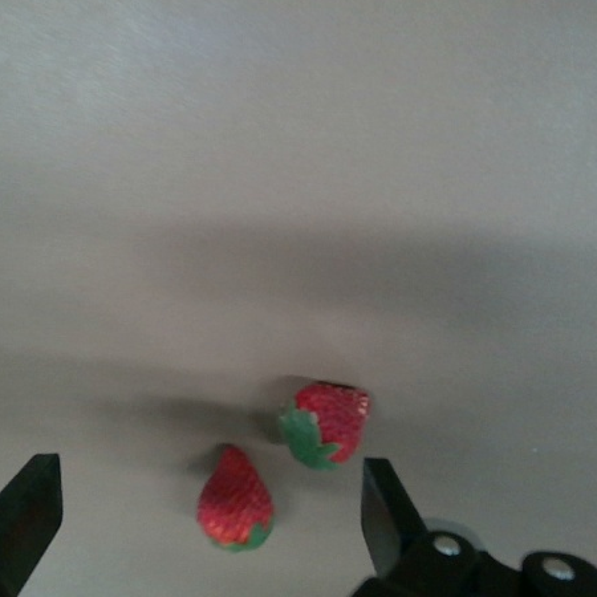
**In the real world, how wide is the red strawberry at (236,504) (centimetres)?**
3.0 cm

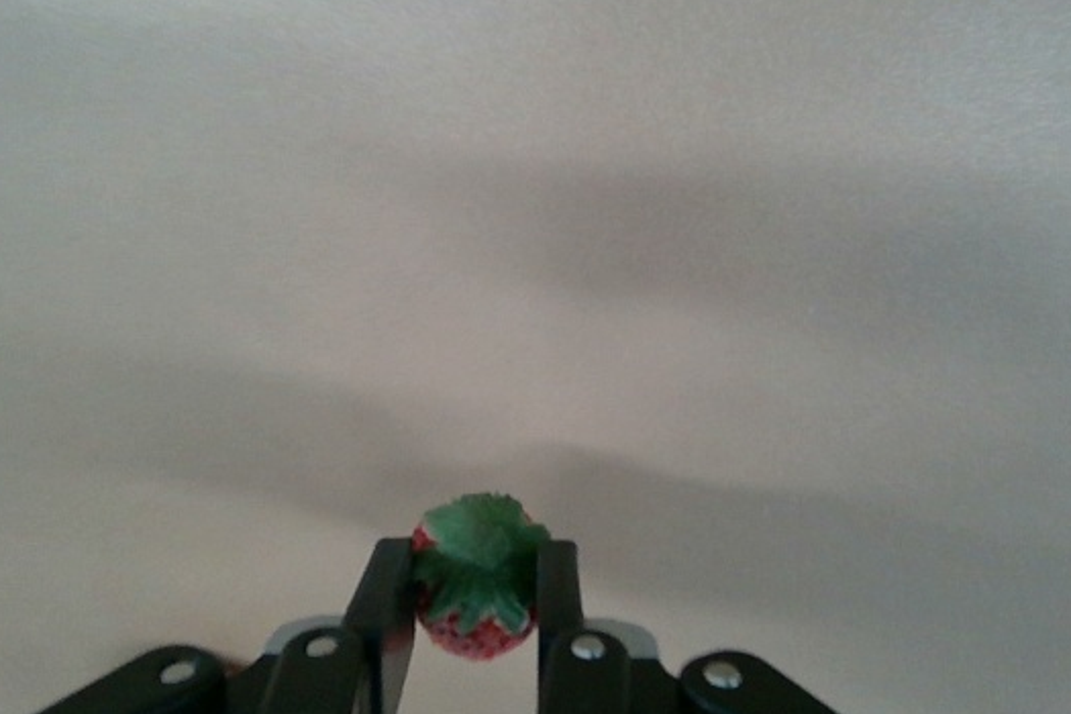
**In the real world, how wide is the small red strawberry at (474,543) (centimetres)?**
2.2 cm

